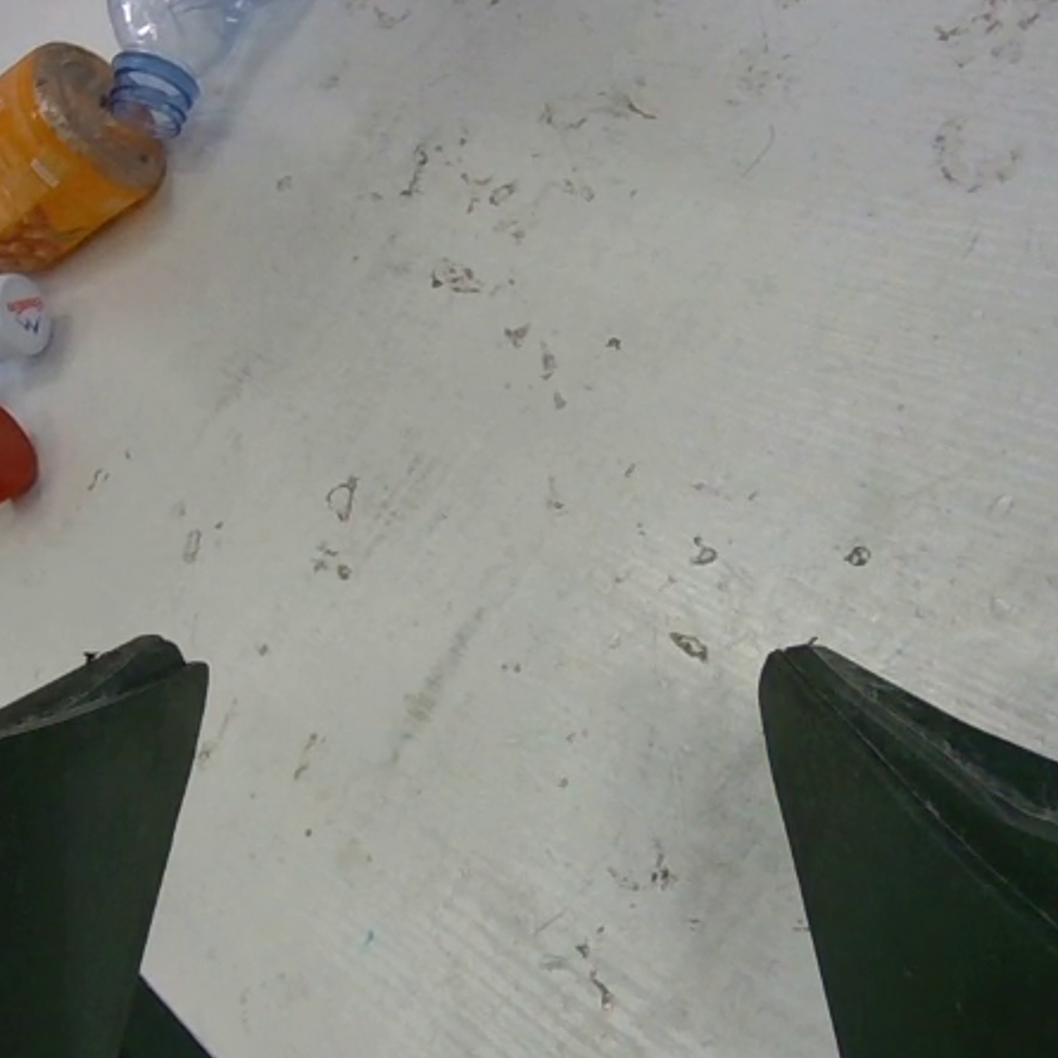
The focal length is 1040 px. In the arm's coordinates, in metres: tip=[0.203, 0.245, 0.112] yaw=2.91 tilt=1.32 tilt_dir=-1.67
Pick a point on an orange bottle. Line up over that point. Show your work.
Orange bottle: at (41, 167)
Going straight down, the gripper lands at: (702, 783)
Gap right in the image ≈ -0.221 m
Gap up in the image ≈ 0.239 m
Image right, in the arm's axes = (cos(yaw), sin(yaw)) = (cos(2.91), sin(2.91)) = (-0.973, 0.230)
Image up, in the arm's axes = (-sin(yaw), cos(yaw)) = (-0.230, -0.973)
Move = gap right * image right + gap up * image up = -0.221 * (-0.973, 0.230) + 0.239 * (-0.230, -0.973) = (0.160, -0.283) m
Goal = tip + move = (0.203, 0.245) + (0.160, -0.283) = (0.363, -0.038) m
Length of the move = sqrt(0.160^2 + (-0.283)^2) = 0.325 m
Lined up before the move (within 0.02 m)? 0.325 >= 0.02, so no
